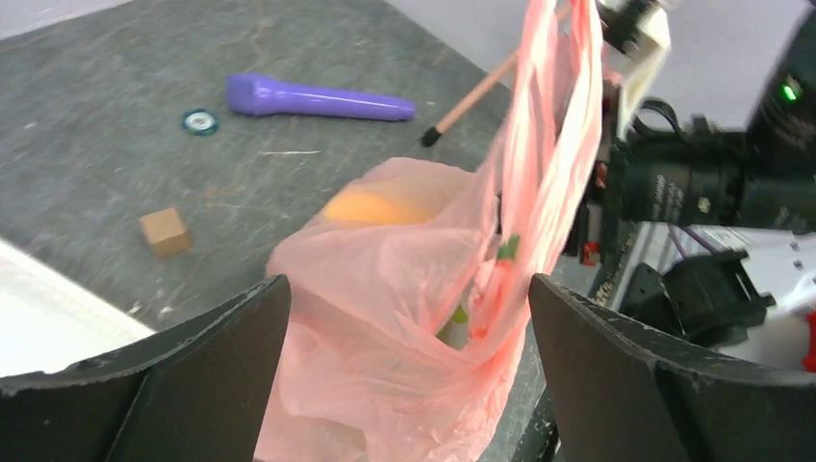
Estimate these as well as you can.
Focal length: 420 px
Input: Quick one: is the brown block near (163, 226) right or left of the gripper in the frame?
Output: left
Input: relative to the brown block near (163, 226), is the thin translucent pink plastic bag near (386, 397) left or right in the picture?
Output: right
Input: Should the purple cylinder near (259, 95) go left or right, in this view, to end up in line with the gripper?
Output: right
